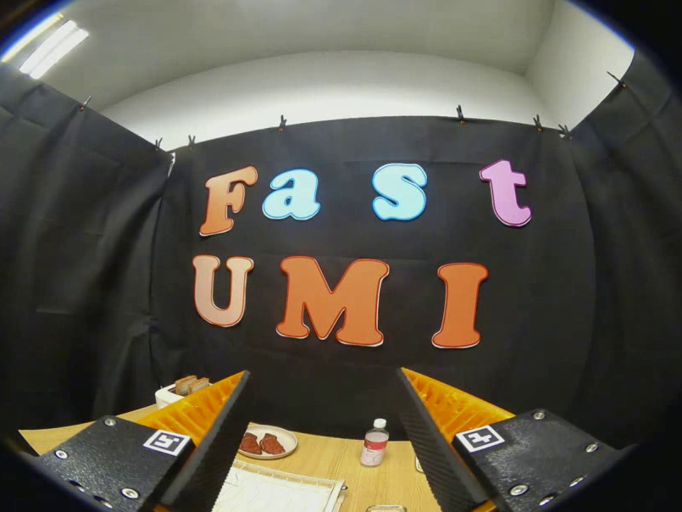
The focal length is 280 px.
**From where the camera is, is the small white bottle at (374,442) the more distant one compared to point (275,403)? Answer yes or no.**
no

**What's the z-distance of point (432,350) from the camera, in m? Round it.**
Approximately 0.74 m.

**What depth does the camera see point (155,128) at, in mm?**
I'd estimate 1435 mm.

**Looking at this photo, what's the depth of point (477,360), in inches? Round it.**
Approximately 27 in.

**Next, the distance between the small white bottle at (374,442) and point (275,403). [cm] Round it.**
Looks like 43 cm.

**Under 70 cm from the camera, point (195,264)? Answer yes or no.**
no

